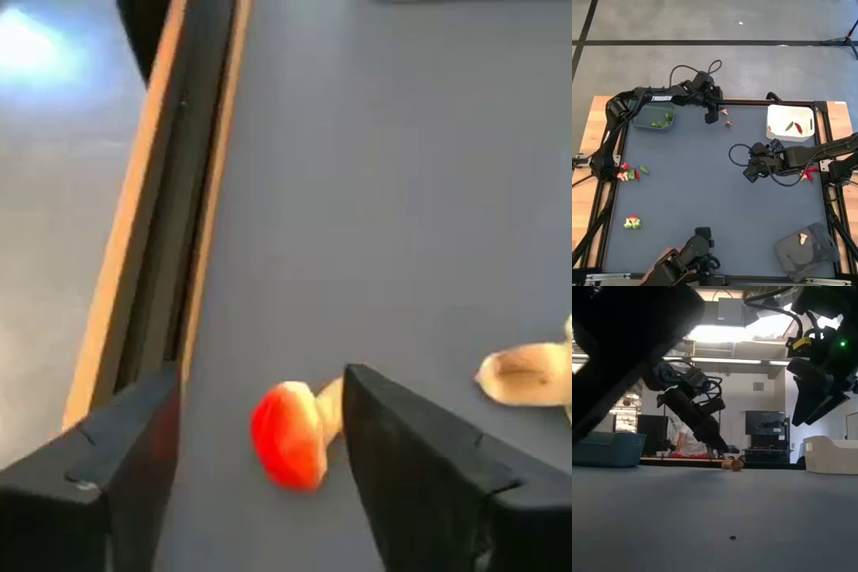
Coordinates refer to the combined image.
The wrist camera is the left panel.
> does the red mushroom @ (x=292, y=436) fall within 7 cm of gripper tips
Yes.
